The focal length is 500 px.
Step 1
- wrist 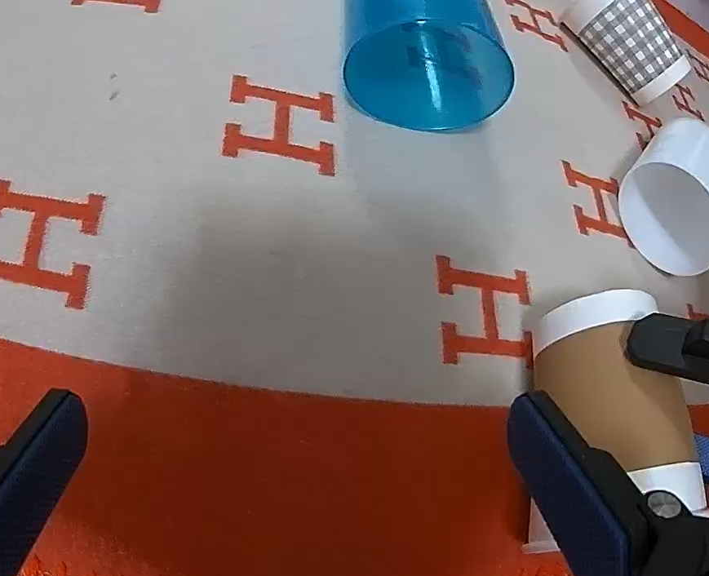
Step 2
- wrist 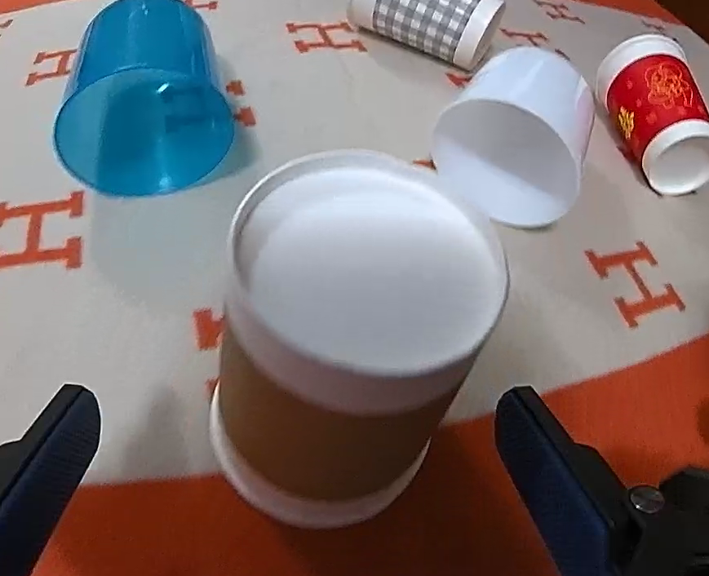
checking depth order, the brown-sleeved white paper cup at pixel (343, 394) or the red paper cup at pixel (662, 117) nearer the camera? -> brown-sleeved white paper cup
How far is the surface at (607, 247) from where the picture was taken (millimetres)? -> 225
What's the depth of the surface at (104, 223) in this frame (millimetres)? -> 189
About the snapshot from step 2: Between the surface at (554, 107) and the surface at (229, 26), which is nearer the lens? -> surface at (554, 107)
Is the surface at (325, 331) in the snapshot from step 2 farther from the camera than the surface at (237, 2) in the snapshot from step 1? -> No
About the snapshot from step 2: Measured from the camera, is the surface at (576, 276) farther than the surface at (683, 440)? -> Yes
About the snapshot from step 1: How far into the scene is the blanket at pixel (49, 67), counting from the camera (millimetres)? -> 173
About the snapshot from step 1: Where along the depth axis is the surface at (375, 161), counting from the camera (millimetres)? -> 207
